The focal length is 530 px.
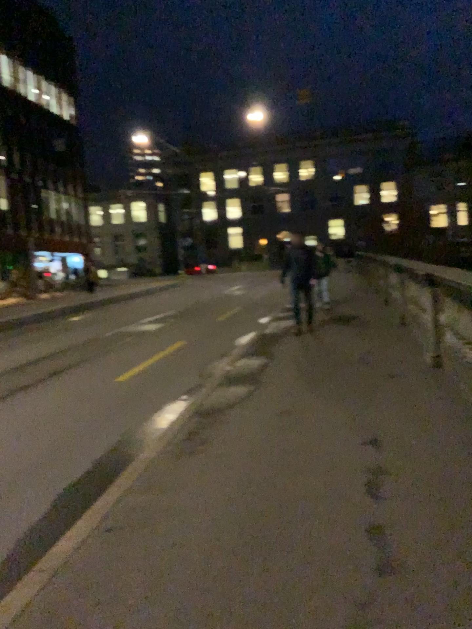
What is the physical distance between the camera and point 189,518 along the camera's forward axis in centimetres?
309

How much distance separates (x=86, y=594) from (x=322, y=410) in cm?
287

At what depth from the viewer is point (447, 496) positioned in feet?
9.77

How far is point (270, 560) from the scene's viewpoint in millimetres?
2588

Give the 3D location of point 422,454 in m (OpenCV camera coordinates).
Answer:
(1.28, 1.00, 3.58)

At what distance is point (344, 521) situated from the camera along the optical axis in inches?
113

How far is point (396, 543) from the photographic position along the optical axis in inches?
102

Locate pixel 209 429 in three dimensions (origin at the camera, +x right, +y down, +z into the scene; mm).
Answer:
(-233, 1096, 4723)

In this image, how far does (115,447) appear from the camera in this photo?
470 cm

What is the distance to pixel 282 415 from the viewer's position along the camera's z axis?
16.1 ft

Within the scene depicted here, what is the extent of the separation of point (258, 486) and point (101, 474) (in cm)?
138

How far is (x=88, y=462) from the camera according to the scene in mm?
4422

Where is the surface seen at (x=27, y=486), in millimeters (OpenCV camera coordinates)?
(-1584, 1364, 4020)

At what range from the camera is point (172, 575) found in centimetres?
256

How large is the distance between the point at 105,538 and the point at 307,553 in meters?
1.16
